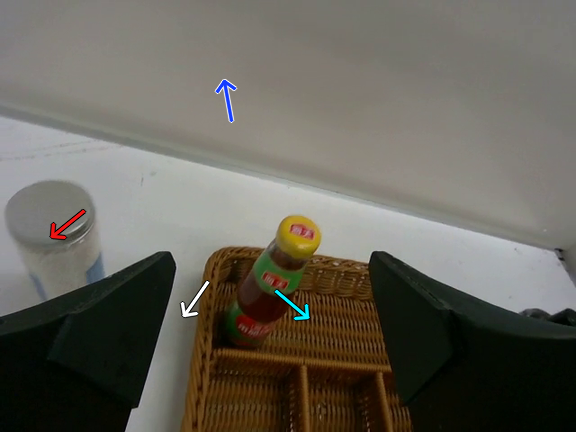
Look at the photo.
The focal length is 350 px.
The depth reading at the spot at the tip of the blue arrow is 48.9 cm.
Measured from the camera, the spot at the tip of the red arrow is 25.3 cm away.
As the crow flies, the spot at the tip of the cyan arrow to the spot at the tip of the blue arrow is 33.8 cm.
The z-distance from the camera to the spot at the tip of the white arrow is 39.6 cm.
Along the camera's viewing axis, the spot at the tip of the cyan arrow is 43.1 cm out.
